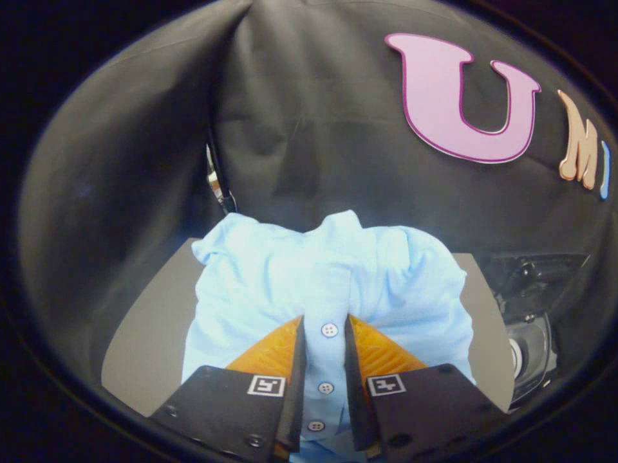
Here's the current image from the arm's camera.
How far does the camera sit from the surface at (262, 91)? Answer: About 28.2 centimetres.
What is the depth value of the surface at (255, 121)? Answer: About 32.4 centimetres.
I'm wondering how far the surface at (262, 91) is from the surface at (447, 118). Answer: About 32.1 centimetres.
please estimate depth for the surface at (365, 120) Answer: About 30.2 centimetres.
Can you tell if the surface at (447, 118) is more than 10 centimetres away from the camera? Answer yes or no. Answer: Yes.
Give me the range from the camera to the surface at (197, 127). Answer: About 27.6 centimetres.
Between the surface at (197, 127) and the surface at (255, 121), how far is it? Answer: About 10.5 centimetres.
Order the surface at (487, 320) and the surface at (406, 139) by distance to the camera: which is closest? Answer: The surface at (487, 320).
